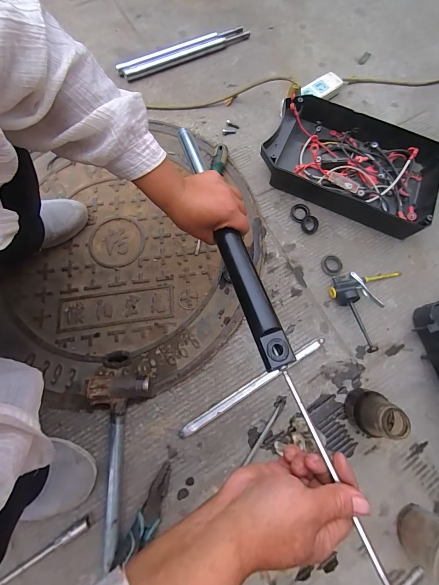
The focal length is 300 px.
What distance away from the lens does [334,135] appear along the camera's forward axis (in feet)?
2.164

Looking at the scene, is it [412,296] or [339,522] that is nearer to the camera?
[339,522]

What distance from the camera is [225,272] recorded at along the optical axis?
24.11 inches

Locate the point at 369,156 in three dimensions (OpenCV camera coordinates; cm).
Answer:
(34.2, -31.3, 62.5)

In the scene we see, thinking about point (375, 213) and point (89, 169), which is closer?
point (375, 213)

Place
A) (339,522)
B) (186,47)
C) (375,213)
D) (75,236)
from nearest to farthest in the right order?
(339,522) < (375,213) < (75,236) < (186,47)

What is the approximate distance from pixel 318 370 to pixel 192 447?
0.825 feet

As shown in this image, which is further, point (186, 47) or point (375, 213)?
point (186, 47)

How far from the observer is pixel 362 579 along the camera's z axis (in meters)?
0.547

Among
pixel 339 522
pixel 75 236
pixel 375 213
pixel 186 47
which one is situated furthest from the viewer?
pixel 186 47

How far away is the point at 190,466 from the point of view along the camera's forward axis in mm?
569

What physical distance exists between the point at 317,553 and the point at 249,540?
6.1cm

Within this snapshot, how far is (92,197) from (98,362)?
0.339 meters

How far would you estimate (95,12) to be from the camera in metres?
0.758

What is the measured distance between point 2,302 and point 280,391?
1.799ft

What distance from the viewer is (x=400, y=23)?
751 millimetres

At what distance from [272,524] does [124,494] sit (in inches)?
14.39

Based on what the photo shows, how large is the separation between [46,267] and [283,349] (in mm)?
505

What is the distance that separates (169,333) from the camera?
602 millimetres

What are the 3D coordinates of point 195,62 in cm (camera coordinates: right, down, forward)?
(-6.6, -62.6, 71.0)

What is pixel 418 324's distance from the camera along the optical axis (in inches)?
22.64

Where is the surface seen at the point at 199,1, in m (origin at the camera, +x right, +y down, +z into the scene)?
(-0.061, -0.869, 0.740)

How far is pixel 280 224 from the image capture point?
0.629 metres
